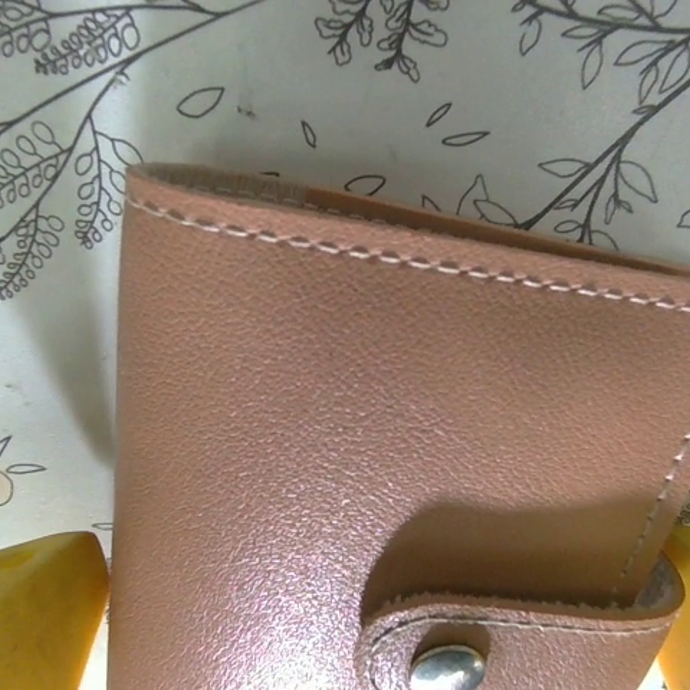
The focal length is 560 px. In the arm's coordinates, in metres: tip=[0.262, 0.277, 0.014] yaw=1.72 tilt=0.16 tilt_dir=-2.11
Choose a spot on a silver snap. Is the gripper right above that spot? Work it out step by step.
Silver snap: at (453, 667)
Where the gripper would land: (370, 558)
Offset right in the image ~ 0.013 m
Offset up in the image ~ 0.005 m, ignoring height (the point only appears below the landing spot because of the viewpoint)
Image right, in the arm's axes = (cos(yaw), sin(yaw)) = (cos(1.72), sin(1.72)) = (-0.149, 0.989)
Image up, in the arm's axes = (-sin(yaw), cos(yaw)) = (-0.989, -0.149)
Move = offset right * image right + offset up * image up = 0.013 * (-0.149, 0.989) + 0.005 * (-0.989, -0.149) = (-0.007, 0.012) m
New position = tip + move = (0.262, 0.277) + (-0.007, 0.012) = (0.255, 0.289) m
Length of the move = sqrt((-0.007)**2 + 0.012**2) = 0.014 m
Lined up (within 0.02 m)? 0.014 < 0.02, so yes
